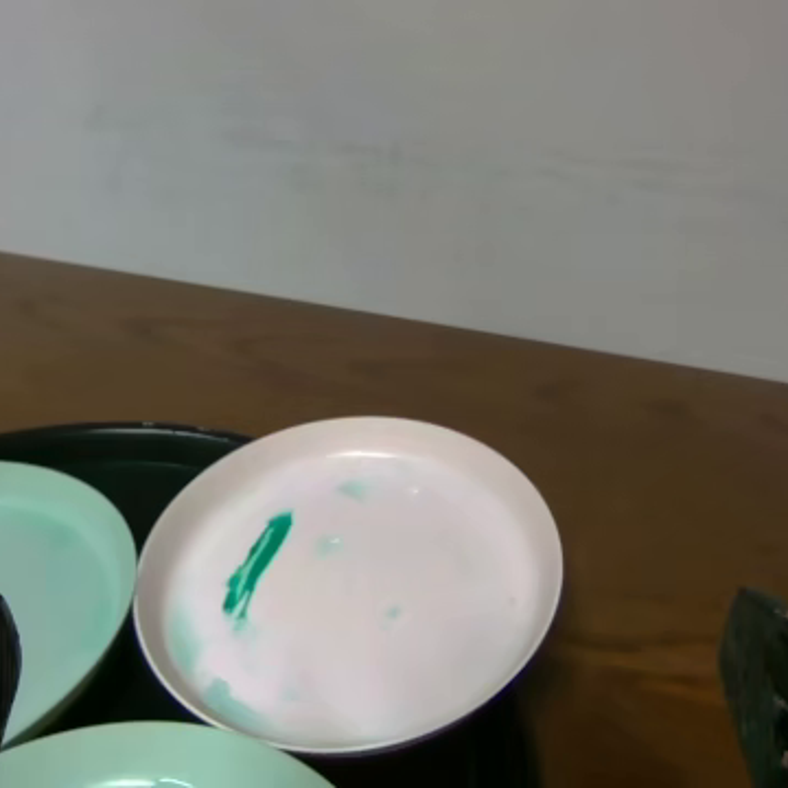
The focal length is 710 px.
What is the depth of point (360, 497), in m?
0.360
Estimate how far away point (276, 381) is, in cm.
52.1
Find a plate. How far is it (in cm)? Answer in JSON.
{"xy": [349, 576], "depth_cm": 32.5}
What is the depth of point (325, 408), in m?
0.494
